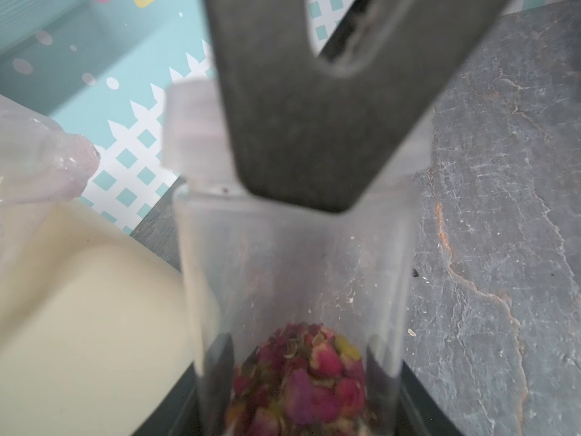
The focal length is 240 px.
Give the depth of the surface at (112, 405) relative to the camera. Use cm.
That's 20.0 centimeters.

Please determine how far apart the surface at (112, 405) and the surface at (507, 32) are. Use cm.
66.7 centimeters or so.

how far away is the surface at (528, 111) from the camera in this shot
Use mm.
About 275 millimeters.

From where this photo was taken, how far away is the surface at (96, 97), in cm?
It's roughly 48.6 centimeters from the lens.

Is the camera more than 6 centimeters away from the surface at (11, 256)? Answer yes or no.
yes

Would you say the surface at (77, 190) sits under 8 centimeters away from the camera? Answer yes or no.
no

